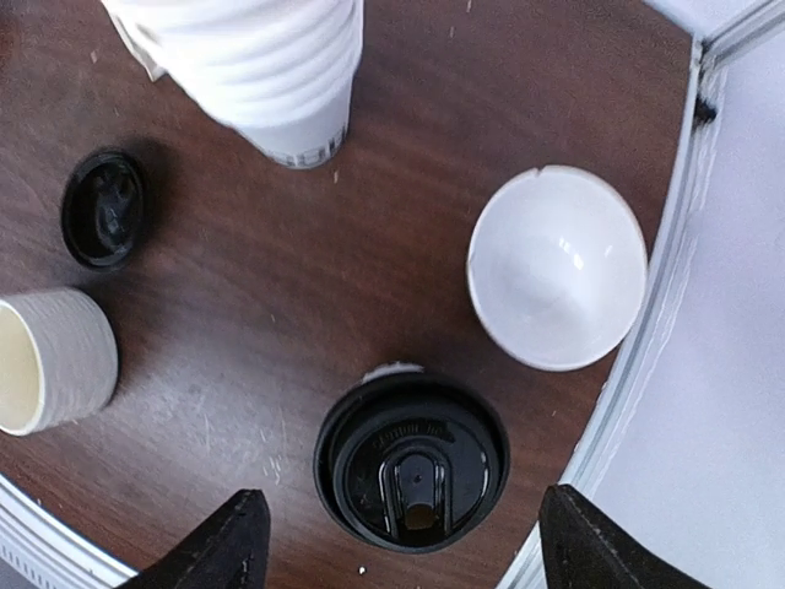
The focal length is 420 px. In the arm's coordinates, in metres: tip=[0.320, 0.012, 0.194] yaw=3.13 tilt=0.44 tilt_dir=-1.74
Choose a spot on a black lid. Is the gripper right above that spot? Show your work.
Black lid: at (411, 460)
Spot straight below the gripper: (391, 431)
Gap right in the picture ≈ 0.007 m
Gap up in the picture ≈ -0.013 m
Picture right, in the arm's axes = (cos(yaw), sin(yaw)) = (cos(3.13), sin(3.13)) = (-1.000, 0.012)
Picture up, in the arm's axes = (-sin(yaw), cos(yaw)) = (-0.012, -1.000)
Move = gap right * picture right + gap up * picture up = 0.007 * (-1.000, 0.012) + (-0.013) * (-0.012, -1.000) = (-0.007, 0.013) m
New position = tip + move = (0.320, 0.012) + (-0.007, 0.013) = (0.313, 0.025) m
Length of the move = sqrt((-0.007)^2 + 0.013^2) = 0.015 m
Lined up (within 0.02 m)? 0.015 < 0.02, so yes
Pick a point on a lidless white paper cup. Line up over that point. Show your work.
Lidless white paper cup: at (558, 263)
Spot straight below the gripper: (391, 431)
Gap right in the picture ≈ 0.121 m
Gap up in the picture ≈ 0.075 m
Picture right, in the arm's axes = (cos(yaw), sin(yaw)) = (cos(3.13), sin(3.13)) = (-1.000, 0.012)
Picture up, in the arm's axes = (-sin(yaw), cos(yaw)) = (-0.012, -1.000)
Move = gap right * picture right + gap up * picture up = 0.121 * (-1.000, 0.012) + 0.075 * (-0.012, -1.000) = (-0.122, -0.074) m
New position = tip + move = (0.320, 0.012) + (-0.122, -0.074) = (0.198, -0.062) m
Length of the move = sqrt((-0.122)^2 + (-0.074)^2) = 0.143 m
Already lined up (within 0.02 m)? 0.143 >= 0.02, so no
